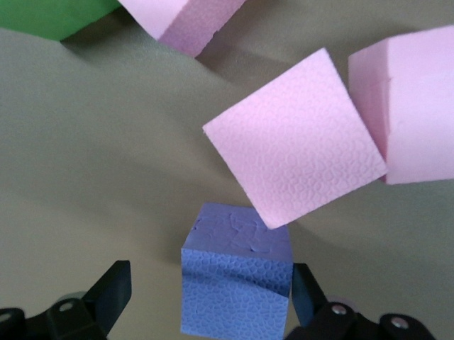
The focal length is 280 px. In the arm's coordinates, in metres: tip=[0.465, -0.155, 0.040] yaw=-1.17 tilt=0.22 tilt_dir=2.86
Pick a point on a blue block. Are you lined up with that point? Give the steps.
Blue block: pixel (237, 261)
Spot straight below the gripper: (211, 276)
Offset right in the picture ≈ 0.018 m
Offset up in the picture ≈ 0.021 m
Picture right, in the arm's axes = (cos(yaw), sin(yaw)) = (cos(-1.17), sin(-1.17)) = (0.390, -0.921)
Picture up, in the arm's axes = (-sin(yaw), cos(yaw)) = (0.921, 0.390)
Move = offset right × picture right + offset up × picture up = 0.018 × (0.390, -0.921) + 0.021 × (0.921, 0.390) = (0.026, -0.008) m
New position = tip + move = (0.465, -0.155) + (0.026, -0.008) = (0.491, -0.163) m
Length of the move = √(0.026² + (-0.008)²) = 0.027 m
Lined up (within 0.02 m)? 0.027 ≥ 0.02, so no
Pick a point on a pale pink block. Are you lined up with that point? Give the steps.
Pale pink block: pixel (295, 143)
Spot straight below the gripper: (211, 276)
Offset right in the picture ≈ 0.044 m
Offset up in the picture ≈ 0.083 m
Picture right, in the arm's axes = (cos(yaw), sin(yaw)) = (cos(-1.17), sin(-1.17)) = (0.390, -0.921)
Picture up, in the arm's axes = (-sin(yaw), cos(yaw)) = (0.921, 0.390)
Move = offset right × picture right + offset up × picture up = 0.044 × (0.390, -0.921) + 0.083 × (0.921, 0.390) = (0.094, -0.008) m
New position = tip + move = (0.465, -0.155) + (0.094, -0.008) = (0.559, -0.163) m
Length of the move = √(0.094² + (-0.008)²) = 0.094 m
Lined up (within 0.02 m)? 0.094 ≥ 0.02, so no
